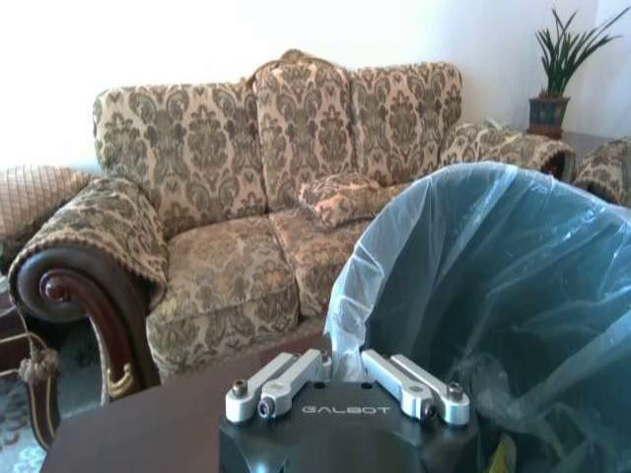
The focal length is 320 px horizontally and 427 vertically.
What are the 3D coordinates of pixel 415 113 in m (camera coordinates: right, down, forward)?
(0.568, -0.553, 1.886)

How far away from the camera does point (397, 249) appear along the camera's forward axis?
0.851 ft

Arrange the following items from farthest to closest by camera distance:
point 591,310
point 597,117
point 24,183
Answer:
point 597,117 > point 24,183 > point 591,310

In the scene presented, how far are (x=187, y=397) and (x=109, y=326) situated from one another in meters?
0.528

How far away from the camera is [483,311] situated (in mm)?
303

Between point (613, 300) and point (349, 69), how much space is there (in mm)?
1972

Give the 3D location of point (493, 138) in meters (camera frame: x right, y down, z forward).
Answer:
(0.944, -0.408, 1.727)

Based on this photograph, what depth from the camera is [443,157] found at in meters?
1.964

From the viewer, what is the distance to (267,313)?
46.46 inches

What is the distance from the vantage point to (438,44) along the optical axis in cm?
219.2

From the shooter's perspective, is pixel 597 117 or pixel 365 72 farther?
pixel 597 117

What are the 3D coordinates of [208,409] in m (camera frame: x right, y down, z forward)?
(-0.235, 0.272, 0.679)

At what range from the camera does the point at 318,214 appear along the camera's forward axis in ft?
4.676

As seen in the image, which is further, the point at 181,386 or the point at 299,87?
the point at 299,87

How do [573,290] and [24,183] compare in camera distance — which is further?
[24,183]

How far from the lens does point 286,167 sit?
1.700 metres

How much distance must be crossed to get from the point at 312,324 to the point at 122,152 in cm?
104.0

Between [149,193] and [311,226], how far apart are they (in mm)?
770

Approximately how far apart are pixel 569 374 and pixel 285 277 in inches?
39.64

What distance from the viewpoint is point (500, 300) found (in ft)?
0.973

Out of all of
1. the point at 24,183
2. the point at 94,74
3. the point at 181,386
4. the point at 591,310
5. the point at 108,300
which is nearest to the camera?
the point at 591,310

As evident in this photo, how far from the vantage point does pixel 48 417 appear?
1.167 metres

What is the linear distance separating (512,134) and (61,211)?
2.029 meters
